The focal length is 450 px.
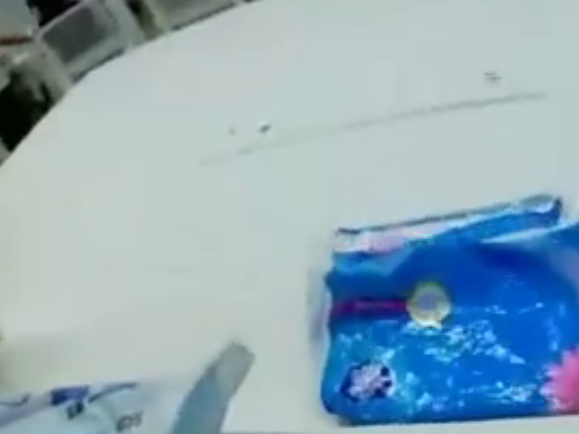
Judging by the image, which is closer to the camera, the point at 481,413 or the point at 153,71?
the point at 481,413

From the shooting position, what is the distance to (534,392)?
5.92 inches

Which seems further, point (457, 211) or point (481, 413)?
point (457, 211)

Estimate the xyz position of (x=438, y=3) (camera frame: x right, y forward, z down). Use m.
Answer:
(0.204, 0.515, -0.271)

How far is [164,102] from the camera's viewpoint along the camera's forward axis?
1.806 ft

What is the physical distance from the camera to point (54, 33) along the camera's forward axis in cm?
230.2

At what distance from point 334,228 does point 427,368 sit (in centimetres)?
11.0

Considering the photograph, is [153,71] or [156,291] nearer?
[156,291]

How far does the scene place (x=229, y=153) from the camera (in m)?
0.377

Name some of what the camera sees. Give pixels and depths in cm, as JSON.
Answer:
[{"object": "blue pouch", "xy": [470, 310], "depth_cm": 18.0}]

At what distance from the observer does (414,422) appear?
0.531ft

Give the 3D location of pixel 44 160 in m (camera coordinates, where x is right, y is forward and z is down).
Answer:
(-0.340, 0.579, -0.092)

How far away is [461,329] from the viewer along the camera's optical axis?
0.581 feet

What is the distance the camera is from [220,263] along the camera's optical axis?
27.3cm

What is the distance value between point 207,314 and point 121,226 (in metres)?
0.147

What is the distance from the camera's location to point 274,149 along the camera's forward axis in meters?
0.356

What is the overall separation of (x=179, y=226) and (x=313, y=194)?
0.099m

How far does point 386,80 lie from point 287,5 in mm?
428
